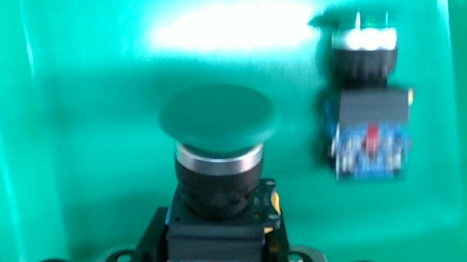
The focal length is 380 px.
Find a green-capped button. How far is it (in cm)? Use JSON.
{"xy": [216, 118], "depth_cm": 12.5}
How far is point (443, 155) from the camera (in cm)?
20.2
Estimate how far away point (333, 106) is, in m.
0.177
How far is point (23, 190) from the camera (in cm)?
17.6
